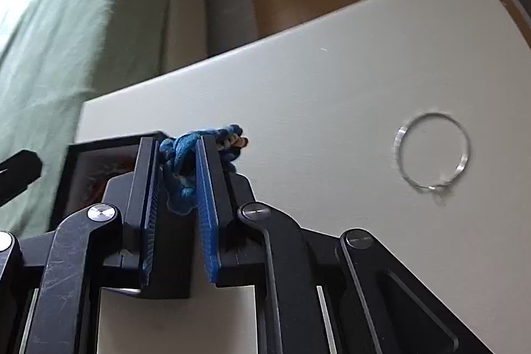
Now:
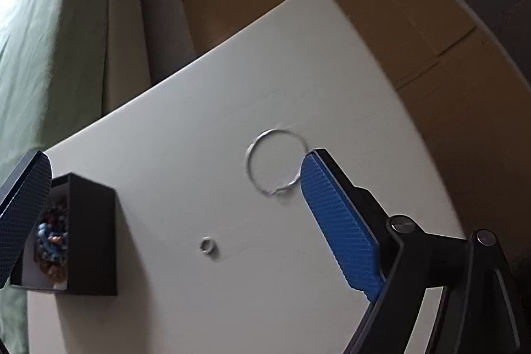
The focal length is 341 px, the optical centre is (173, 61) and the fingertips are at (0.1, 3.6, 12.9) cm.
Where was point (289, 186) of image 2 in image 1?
[446, 184]
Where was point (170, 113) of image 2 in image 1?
[283, 76]
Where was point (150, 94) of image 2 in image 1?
[250, 52]
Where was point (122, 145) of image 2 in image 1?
[217, 104]
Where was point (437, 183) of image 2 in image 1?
out of view
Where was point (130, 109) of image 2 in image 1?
[223, 65]
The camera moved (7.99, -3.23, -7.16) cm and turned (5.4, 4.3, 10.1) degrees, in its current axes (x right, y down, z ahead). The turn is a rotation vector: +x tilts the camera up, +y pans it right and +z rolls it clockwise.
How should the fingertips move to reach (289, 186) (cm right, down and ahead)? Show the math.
In image 1: (446, 184)
Lens distortion: too large to triangulate
Estimated depth ≈ 22.1 cm
Right of the camera ≈ 8.2 cm
Down from the camera ≈ 8.9 cm
From the fingertips = (right, down, depth) - fingertips = (8.2, 8.9, 22.1) - (0.1, 3.6, 12.9) = (8.1, 5.3, 9.2) cm
Would the fingertips close on that exact spot? no
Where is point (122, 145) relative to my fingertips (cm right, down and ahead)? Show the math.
In image 1: (217, 104)
Lens distortion: small
With the camera's turn undone = (217, 104) rotated by (-5.4, -4.3, -10.1) degrees = (202, 130)
Shift in x = 202 - 122 = 80 px
Pixels from centre = 202 - 173 = 29 px
Depth = (focal length × move right - pixels from centre × move ahead) / shift = (341 × 7.99 - 29 × (-7.16)) / 80 = (2724.59 - (-207.64)) / 80 = 2932.23 / 80 = 36.7 cm
Right of the camera ≈ -5.7 cm
Down from the camera ≈ 9.3 cm
From the fingertips = (right, down, depth) - fingertips = (-5.7, 9.3, 36.7) - (0.1, 3.6, 12.9) = (-5.8, 5.7, 23.8) cm
Would the fingertips close on that exact spot? no
